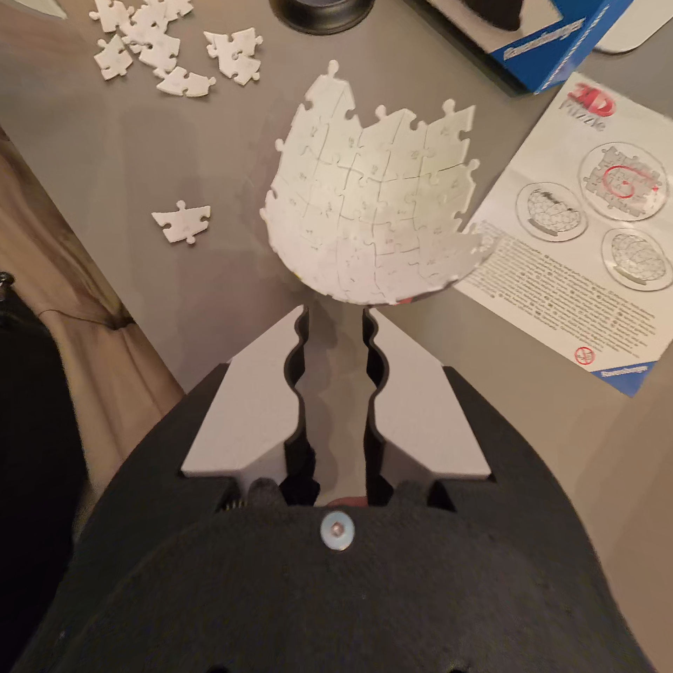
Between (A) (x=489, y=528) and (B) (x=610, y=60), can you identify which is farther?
(B) (x=610, y=60)

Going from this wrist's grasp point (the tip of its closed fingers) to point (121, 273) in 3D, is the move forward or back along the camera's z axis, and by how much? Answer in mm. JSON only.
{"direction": "forward", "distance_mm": 47}

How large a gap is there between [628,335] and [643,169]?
13.0 centimetres

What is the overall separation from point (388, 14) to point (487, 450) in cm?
34.5

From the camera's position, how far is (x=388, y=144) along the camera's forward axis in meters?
0.17

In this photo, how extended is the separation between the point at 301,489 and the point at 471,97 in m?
0.32

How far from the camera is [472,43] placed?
232 mm

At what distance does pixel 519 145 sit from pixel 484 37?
0.271 ft

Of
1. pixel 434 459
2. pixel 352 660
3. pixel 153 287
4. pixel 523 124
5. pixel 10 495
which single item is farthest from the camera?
pixel 523 124

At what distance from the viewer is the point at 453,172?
0.16 metres

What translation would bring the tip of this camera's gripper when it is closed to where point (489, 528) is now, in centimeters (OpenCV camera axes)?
(2.9, 5.1, -9.9)

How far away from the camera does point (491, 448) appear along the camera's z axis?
0.07 meters

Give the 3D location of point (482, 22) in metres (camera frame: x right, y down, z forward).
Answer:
(0.107, -0.230, 0.207)

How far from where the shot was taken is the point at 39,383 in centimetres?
17.7

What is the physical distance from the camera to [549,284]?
0.642 ft

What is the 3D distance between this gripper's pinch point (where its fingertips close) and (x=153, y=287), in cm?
13.8

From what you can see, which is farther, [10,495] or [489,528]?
[10,495]

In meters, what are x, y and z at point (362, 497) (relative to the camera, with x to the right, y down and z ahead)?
(0.016, 0.098, 0.173)

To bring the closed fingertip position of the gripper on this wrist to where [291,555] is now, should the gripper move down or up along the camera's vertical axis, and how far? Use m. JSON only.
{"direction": "down", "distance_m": 0.051}

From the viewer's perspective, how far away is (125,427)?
198 mm

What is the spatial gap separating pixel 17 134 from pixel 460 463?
0.37 metres

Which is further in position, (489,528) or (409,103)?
(409,103)

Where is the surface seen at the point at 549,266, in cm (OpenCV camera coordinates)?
(14.9, -4.9, 19.7)

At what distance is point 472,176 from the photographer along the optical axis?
0.694 feet

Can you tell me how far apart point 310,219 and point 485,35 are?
0.20 m

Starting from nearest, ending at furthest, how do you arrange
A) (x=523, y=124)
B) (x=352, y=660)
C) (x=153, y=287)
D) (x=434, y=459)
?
(x=352, y=660) → (x=434, y=459) → (x=153, y=287) → (x=523, y=124)

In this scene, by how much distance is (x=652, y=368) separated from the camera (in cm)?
18.5
